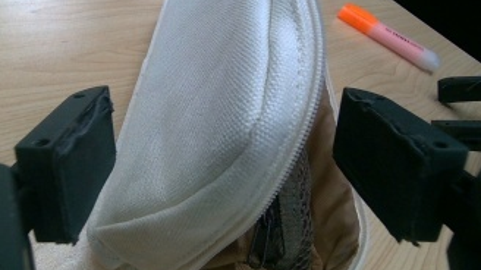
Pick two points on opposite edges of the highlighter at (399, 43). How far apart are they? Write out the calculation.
Real size: about 12.2 cm
Opposite edges: (341, 7), (437, 67)
Size in the image = sqrt((437 - 341)^2 + (67 - 7)^2) = 113 px
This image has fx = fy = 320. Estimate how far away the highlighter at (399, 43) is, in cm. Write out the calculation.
Distance = focal length * real size / size in the image = 320 * 12.2 / 113 = 34.5 cm
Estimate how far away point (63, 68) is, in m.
0.205
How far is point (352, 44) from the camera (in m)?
0.343
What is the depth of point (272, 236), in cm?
13.1
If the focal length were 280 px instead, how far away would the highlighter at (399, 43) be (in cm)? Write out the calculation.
Distance = focal length * real size / size in the image = 280 * 12.2 / 113 = 30.2 cm
